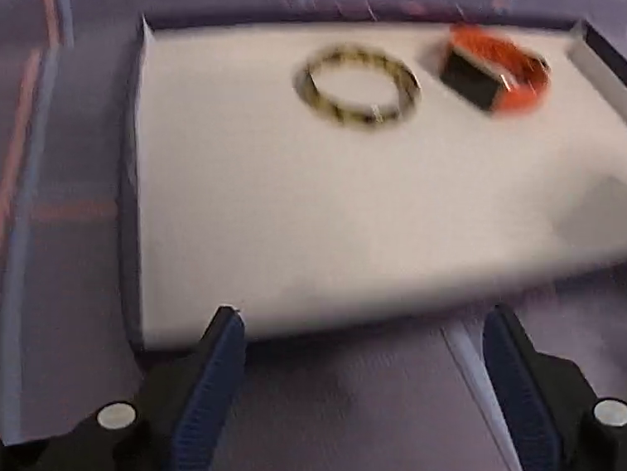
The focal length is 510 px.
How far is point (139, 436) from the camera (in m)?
0.070
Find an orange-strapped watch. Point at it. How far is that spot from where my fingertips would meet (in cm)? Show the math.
Where the fingertips would meet: pixel (361, 319), depth ≈ 13.1 cm
Orange-strapped watch: pixel (485, 67), depth ≈ 26.8 cm
Ahead = object depth − fingertip depth = 26.8 − 13.1 = 13.7 cm
Right of the fingertips ≈ 6.8 cm
Down from the fingertips ≈ -10.0 cm
Straight-line distance = √(ahead² + right² + down²) = √(13.7² + 6.8² + (-10.0)²) = 18.3 cm
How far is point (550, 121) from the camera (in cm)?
28.5
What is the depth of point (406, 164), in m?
0.238
